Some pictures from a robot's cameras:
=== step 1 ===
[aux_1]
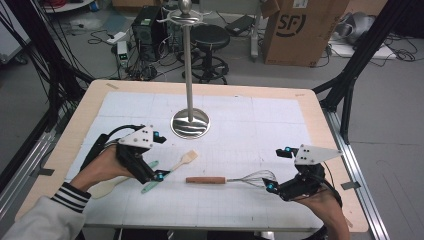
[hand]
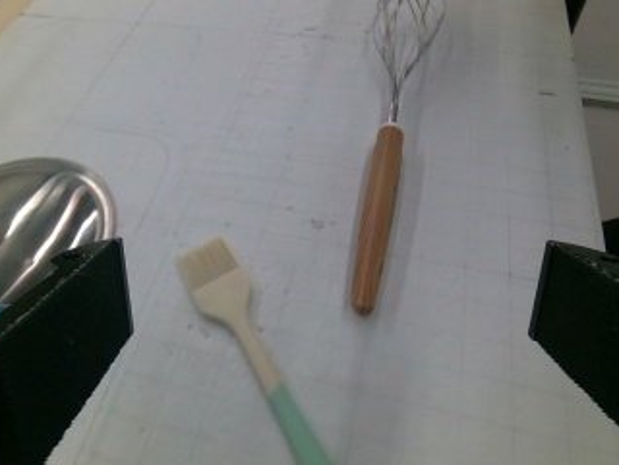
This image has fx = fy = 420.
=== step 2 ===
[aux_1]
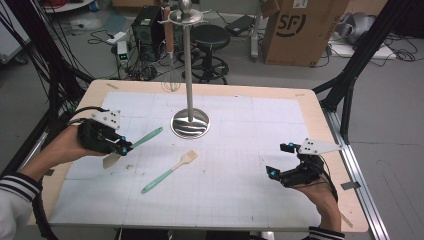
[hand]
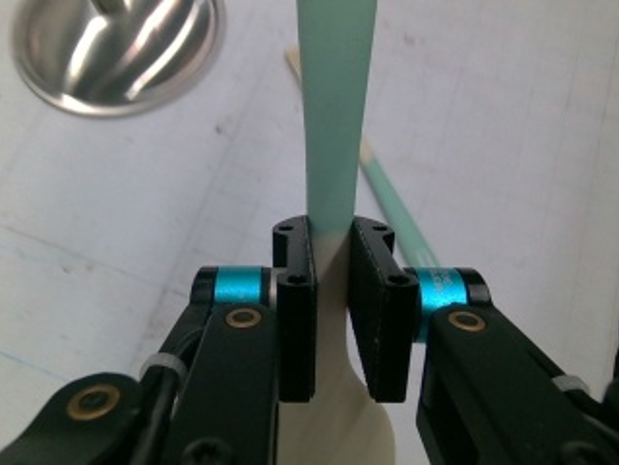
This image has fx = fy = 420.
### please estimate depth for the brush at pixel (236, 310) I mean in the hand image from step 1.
22.6 cm

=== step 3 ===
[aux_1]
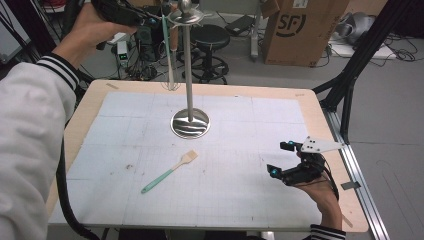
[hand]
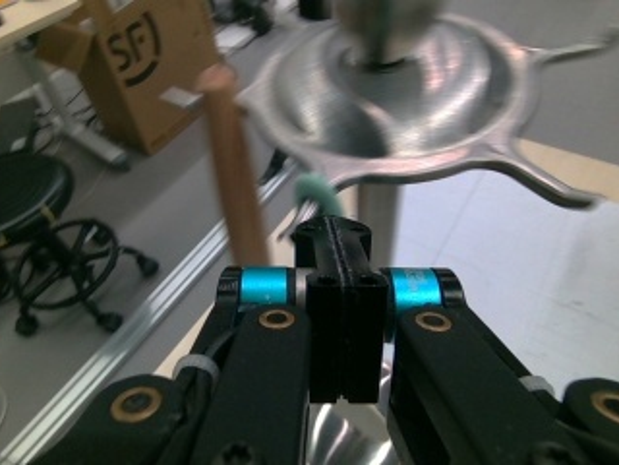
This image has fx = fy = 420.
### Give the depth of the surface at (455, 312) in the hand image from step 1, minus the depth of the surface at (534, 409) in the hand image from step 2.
17.4 cm

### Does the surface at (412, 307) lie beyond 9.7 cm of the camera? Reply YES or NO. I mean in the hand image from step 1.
YES

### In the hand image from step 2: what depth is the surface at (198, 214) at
25.0 cm

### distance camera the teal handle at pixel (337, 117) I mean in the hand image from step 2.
8.3 cm

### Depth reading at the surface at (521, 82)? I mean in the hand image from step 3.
12.3 cm

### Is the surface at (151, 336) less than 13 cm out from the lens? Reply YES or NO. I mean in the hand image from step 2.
NO

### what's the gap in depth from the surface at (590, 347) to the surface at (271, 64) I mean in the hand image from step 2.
4.4 cm

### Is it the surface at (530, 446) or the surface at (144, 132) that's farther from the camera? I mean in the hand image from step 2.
the surface at (144, 132)

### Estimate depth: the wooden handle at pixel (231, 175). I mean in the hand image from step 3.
15.6 cm

